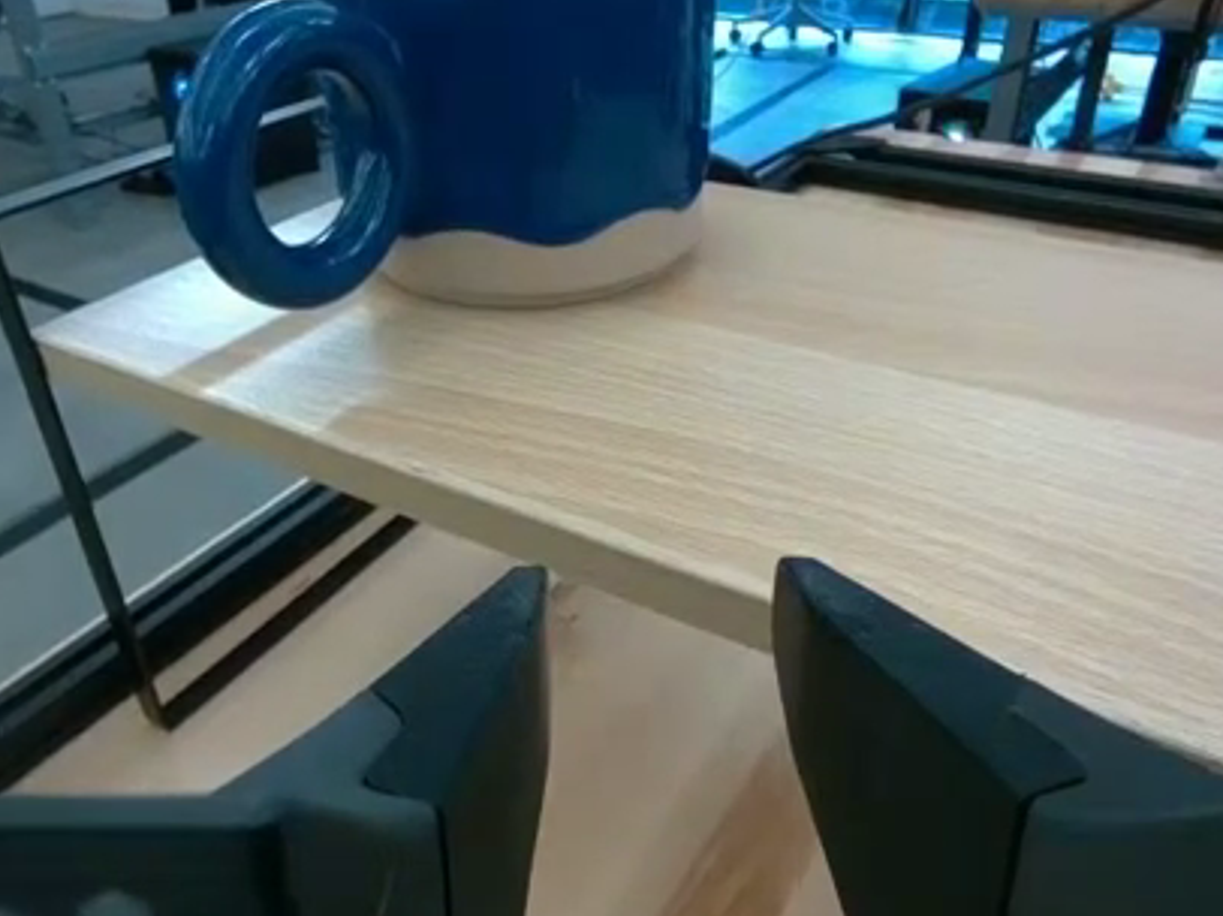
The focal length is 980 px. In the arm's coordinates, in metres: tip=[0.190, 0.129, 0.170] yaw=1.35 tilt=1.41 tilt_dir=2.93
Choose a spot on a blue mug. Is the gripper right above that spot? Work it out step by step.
Blue mug: at (501, 94)
Going straight down, the gripper lands at: (649, 841)
Offset right in the picture ~ -0.025 m
Offset up in the picture ~ 0.150 m
Picture right, in the arm's axes = (cos(yaw), sin(yaw)) = (cos(1.35), sin(1.35)) = (0.219, 0.976)
Picture up, in the arm's axes = (-sin(yaw), cos(yaw)) = (-0.976, 0.219)
Move = offset right * picture right + offset up * picture up = -0.025 * (0.219, 0.976) + 0.150 * (-0.976, 0.219) = (-0.152, 0.008) m
New position = tip + move = (0.190, 0.129) + (-0.152, 0.008) = (0.038, 0.137) m
Length of the move = sqrt((-0.152)**2 + 0.008**2) = 0.152 m
Lined up (within 0.02 m)? 0.152 >= 0.02, so no
